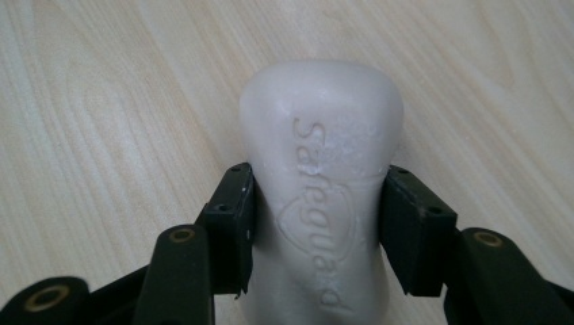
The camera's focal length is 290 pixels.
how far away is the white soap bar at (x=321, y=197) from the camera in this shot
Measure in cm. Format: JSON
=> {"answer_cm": 7.0}
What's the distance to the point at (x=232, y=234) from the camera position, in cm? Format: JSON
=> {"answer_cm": 6.8}
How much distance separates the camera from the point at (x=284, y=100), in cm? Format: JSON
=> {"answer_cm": 6.9}
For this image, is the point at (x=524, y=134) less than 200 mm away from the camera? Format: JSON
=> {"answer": true}
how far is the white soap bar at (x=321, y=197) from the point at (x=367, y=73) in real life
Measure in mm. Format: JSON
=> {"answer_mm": 34}
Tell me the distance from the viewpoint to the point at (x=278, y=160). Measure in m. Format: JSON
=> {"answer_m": 0.071}
